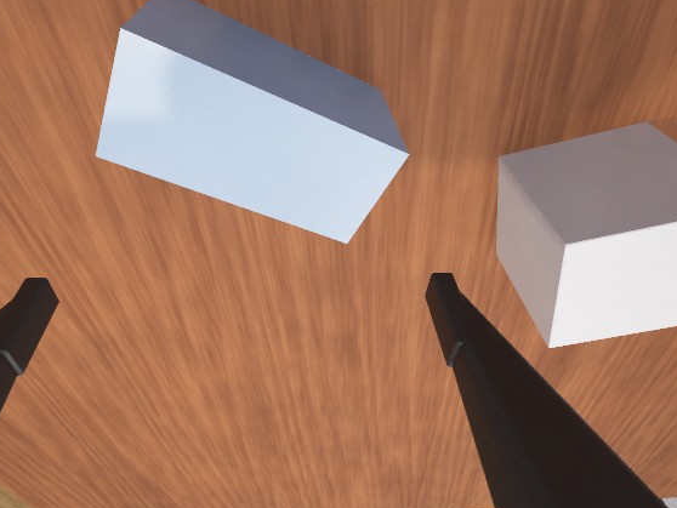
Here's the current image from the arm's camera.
**For the log: distance between the block at pixel (246, 119) and the spot at (436, 97)?**
Approximately 86mm.

**I want to know how far the spot at (661, 454) is from the camera.**
Around 417mm.

**Give the depth of the block at pixel (246, 119) relative to the camera.**
Roughly 117mm.

**I'm checking: the spot at (244, 11) further than 200mm from the camera? (yes/no)**
No.

**What distance separates the spot at (98, 354) from the camera?**
The depth is 258mm.

